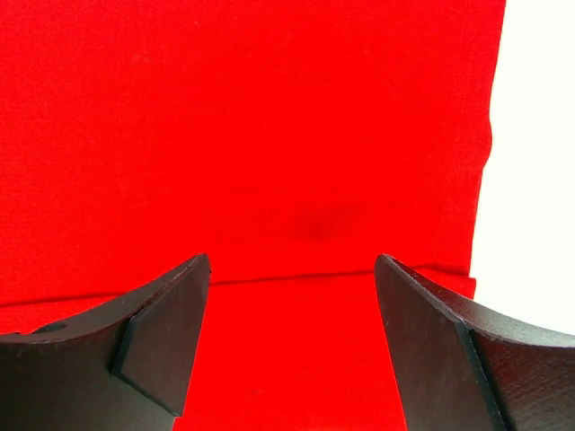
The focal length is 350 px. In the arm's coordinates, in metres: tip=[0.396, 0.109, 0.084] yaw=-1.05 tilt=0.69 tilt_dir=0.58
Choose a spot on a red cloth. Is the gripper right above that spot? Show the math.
Red cloth: pixel (282, 138)
Spot straight below the gripper: (297, 228)
Offset right in the picture ≈ -0.009 m
Offset up in the picture ≈ 0.053 m
Picture right, in the arm's axes = (cos(yaw), sin(yaw)) = (cos(-1.05), sin(-1.05)) = (0.498, -0.867)
Picture up, in the arm's axes = (-sin(yaw), cos(yaw)) = (0.867, 0.498)
Move = offset right · picture right + offset up · picture up = -0.009 · (0.498, -0.867) + 0.053 · (0.867, 0.498) = (0.041, 0.034) m
Target = tip + move = (0.396, 0.109) + (0.041, 0.034) = (0.437, 0.143) m
Distance to move = √(0.041² + 0.034²) = 0.053 m
Lined up (within 0.02 m)? 0.053 ≥ 0.02, so no
